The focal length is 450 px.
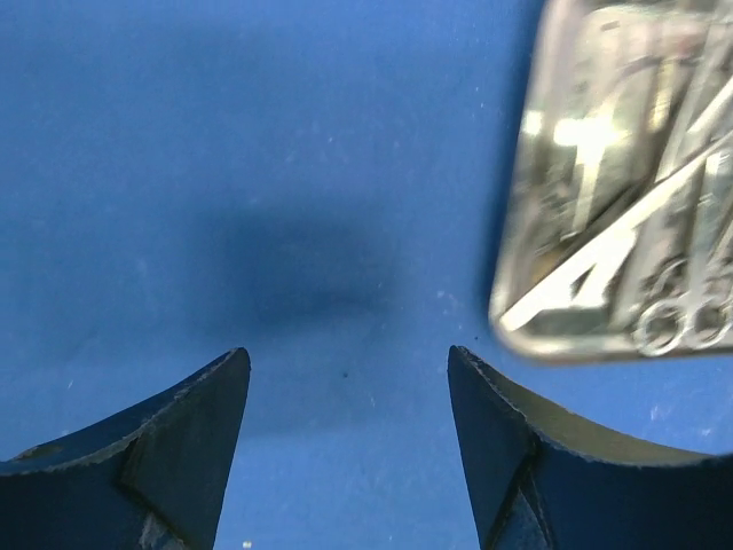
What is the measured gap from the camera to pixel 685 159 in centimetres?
18.8

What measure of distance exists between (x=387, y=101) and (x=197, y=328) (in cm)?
10.7

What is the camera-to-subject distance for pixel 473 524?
227 mm

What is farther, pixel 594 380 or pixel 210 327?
pixel 594 380

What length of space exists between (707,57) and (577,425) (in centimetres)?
17.6

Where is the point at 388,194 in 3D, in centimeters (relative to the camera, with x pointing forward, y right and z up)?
(16.5, 0.5, 3.1)

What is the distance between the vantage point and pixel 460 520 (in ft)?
0.732

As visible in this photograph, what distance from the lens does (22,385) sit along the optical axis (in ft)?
0.516

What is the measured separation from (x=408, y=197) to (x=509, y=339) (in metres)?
0.080

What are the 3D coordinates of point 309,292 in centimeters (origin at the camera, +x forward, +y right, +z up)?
(17.0, -2.4, -0.5)

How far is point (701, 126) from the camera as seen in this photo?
0.185 m

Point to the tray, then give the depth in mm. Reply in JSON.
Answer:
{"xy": [619, 185], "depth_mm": 185}

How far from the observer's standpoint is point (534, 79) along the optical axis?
163mm

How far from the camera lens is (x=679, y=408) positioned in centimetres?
23.7

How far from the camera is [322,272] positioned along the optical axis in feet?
0.554

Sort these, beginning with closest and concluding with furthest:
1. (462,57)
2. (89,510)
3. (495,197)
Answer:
(89,510) < (462,57) < (495,197)

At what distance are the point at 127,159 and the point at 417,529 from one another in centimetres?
20.6

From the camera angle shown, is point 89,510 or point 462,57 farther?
point 462,57
